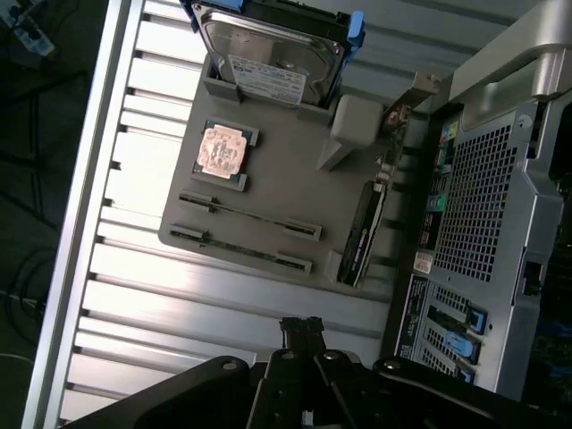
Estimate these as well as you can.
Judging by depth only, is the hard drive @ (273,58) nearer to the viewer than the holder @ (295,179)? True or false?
True.
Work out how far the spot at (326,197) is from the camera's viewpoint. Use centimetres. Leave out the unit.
36
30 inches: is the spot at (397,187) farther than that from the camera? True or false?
False.
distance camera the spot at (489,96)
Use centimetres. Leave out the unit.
31
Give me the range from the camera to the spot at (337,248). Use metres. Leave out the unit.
0.36
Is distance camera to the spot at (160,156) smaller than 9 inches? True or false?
False.
